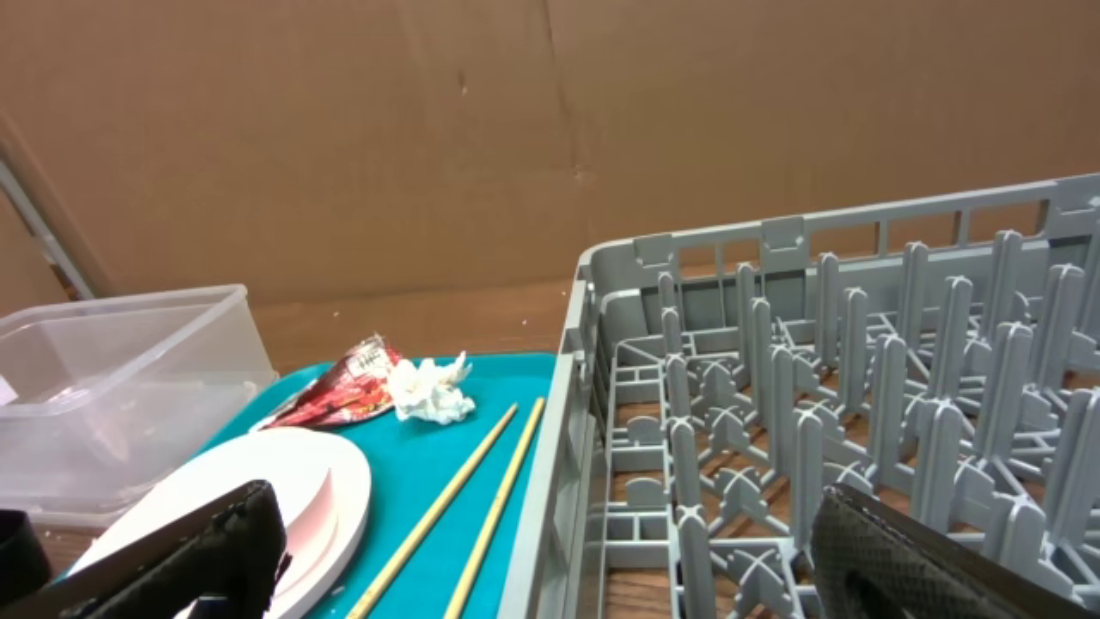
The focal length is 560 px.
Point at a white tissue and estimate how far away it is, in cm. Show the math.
Pixel: (425, 392)
Edges: (393, 395), (458, 388)
Size in pixels = √((458 − 393)² + (395 − 388)²) = 65 px
Actual size ≈ 4.8 cm
Depth = focal length × actual size / size in pixels = 560 × 4.8 / 65 = 41.4 cm
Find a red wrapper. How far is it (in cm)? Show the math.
Pixel: (346, 398)
Edges: (319, 376), (357, 422)
Size in pixels = √((357 − 319)² + (422 − 376)²) = 60 px
Actual size ≈ 5.1 cm
Depth = focal length × actual size / size in pixels = 560 × 5.1 / 60 = 47.6 cm
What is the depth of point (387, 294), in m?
0.724
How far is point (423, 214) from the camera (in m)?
0.658
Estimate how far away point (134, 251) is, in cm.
82.0
